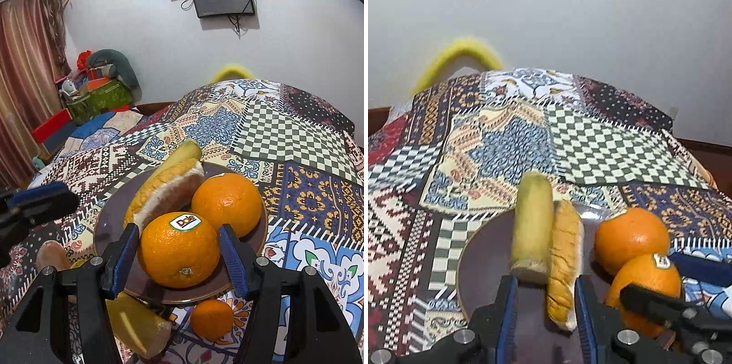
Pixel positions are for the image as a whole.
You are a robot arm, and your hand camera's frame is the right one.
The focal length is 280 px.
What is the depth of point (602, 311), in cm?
9.3
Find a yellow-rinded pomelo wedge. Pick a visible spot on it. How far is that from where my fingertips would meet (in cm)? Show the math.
Where the fingertips would meet: pixel (547, 286), depth ≈ 13.1 cm
Yellow-rinded pomelo wedge: pixel (563, 266), depth ≈ 18.9 cm
Ahead = object depth - fingertip depth = 18.9 - 13.1 = 5.8 cm
Right of the fingertips ≈ 1.1 cm
Down from the fingertips ≈ 0.1 cm
Distance = sqrt(ahead^2 + right^2 + down^2) = sqrt(5.8^2 + 1.1^2 + 0.1^2) = 5.9 cm
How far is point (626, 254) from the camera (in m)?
0.212
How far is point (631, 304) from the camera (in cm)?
15.4
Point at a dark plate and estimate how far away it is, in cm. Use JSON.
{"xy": [482, 284], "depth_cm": 21.1}
